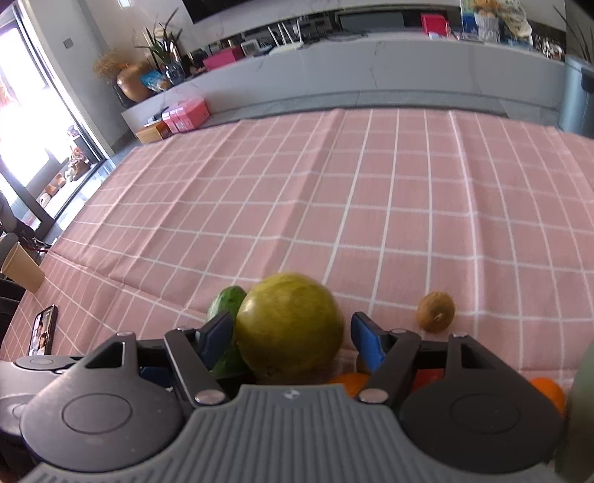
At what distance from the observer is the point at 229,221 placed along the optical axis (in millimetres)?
288

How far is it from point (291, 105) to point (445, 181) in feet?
4.666

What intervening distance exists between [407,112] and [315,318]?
0.343m

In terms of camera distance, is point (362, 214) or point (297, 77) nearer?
point (362, 214)

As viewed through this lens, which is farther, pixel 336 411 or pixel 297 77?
pixel 297 77

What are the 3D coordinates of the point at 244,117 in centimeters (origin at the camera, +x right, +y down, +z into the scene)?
(-29.5, -79.9, 152.4)

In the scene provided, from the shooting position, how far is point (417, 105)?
1.113m

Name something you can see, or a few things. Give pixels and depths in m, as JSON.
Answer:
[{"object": "big yellow-green fruit", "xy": [290, 329], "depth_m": 0.117}, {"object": "small brown fruit", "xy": [435, 311], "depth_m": 0.150}]

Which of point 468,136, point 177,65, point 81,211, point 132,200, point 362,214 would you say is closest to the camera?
point 362,214

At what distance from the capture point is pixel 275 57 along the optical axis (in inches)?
50.58

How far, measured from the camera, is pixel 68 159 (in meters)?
2.150

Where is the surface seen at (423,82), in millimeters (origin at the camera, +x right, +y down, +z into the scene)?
(684, -881, 1148)

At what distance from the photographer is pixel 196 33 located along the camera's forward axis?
57.01 inches

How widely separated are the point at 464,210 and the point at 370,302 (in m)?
0.122

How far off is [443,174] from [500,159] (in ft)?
0.275

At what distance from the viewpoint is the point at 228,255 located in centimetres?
25.7

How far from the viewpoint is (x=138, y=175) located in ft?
1.525

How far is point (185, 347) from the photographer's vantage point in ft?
0.268
